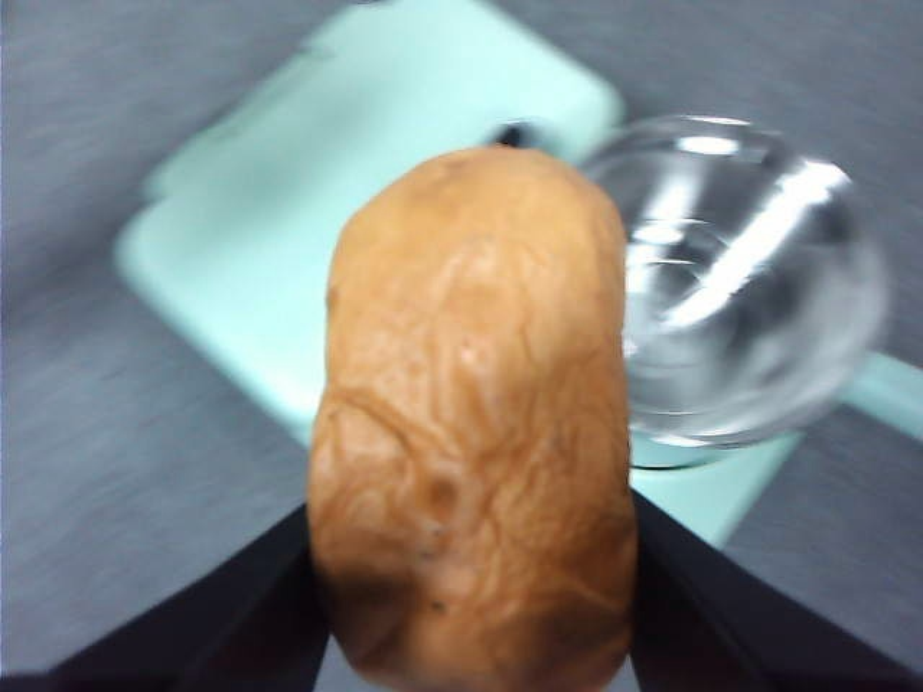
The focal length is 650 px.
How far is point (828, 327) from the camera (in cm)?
29.2
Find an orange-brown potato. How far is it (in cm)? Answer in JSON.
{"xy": [478, 433], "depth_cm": 7.9}
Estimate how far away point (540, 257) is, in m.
0.086
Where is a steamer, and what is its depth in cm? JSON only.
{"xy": [734, 287], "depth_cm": 34.0}
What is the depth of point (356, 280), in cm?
9.1
